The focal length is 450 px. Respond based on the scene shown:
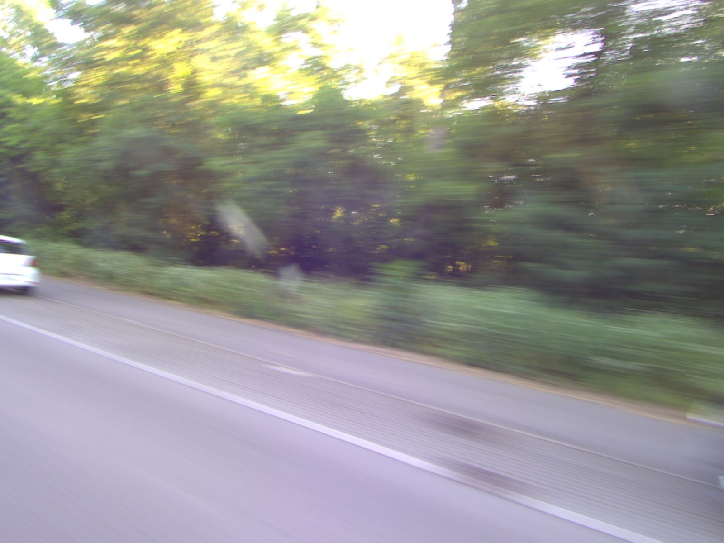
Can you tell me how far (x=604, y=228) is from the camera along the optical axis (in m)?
8.88

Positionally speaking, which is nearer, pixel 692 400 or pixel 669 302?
pixel 692 400

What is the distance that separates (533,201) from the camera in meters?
9.81

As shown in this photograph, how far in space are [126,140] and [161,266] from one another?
4.04 m

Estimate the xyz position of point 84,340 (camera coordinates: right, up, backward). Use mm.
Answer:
(-4706, -1121, -7332)

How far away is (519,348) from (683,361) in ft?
8.10

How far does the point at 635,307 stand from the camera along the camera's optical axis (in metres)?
9.00

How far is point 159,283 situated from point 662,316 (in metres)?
12.9

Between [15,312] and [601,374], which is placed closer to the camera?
[601,374]

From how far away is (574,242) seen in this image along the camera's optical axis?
8.97 metres

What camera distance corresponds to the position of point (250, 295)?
12157 millimetres

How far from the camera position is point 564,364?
805cm

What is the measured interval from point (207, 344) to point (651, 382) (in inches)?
305

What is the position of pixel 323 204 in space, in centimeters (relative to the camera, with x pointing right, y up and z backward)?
(-116, 192, -1334)

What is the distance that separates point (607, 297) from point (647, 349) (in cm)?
168

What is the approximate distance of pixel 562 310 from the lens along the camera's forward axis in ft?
30.5

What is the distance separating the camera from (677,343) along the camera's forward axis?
7.35 m

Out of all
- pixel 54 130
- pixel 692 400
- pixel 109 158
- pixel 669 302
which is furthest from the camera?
pixel 54 130

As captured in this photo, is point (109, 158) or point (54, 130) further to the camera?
point (54, 130)

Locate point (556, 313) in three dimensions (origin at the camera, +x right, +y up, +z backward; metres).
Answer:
(3.35, -0.70, -7.87)

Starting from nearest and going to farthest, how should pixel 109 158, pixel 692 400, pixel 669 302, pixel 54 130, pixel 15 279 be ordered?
1. pixel 692 400
2. pixel 669 302
3. pixel 15 279
4. pixel 109 158
5. pixel 54 130

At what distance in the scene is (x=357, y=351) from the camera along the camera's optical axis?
29.8ft

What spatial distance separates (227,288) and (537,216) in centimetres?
810
